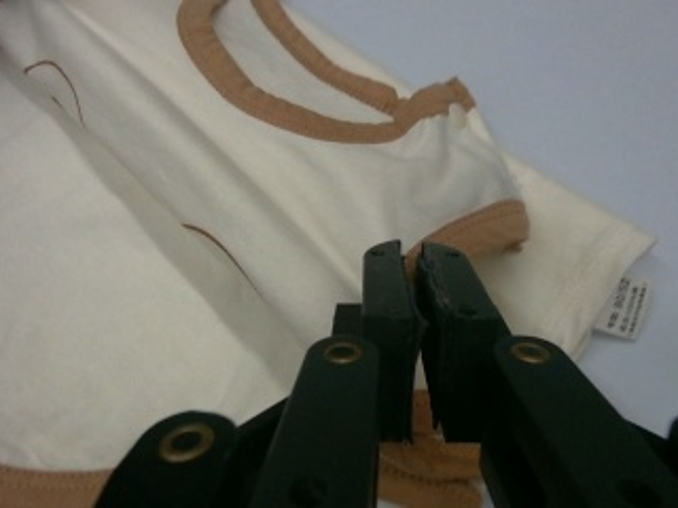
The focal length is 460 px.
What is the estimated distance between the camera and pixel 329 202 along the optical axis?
0.517ft

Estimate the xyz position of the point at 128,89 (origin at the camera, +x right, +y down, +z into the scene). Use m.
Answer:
(-0.082, -0.064, 0.186)

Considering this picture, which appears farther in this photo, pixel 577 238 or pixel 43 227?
pixel 43 227

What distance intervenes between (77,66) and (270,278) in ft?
0.42

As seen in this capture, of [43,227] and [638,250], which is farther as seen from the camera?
[43,227]

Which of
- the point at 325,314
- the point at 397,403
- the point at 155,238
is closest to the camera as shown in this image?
the point at 397,403

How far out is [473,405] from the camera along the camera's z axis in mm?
75

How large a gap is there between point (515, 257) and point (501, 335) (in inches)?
2.90

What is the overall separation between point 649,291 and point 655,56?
0.346 ft

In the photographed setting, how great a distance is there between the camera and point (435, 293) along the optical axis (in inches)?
3.29

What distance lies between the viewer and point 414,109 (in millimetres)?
173

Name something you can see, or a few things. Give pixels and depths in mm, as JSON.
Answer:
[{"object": "small white care label", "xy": [626, 307], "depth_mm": 136}]

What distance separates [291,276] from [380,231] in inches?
1.23

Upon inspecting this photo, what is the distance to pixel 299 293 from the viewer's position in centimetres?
13.6

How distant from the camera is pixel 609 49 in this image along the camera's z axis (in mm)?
181

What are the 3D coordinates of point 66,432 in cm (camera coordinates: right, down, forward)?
(-7.7, 5.1, 13.5)

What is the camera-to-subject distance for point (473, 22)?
0.20 metres

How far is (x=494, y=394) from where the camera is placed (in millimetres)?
69
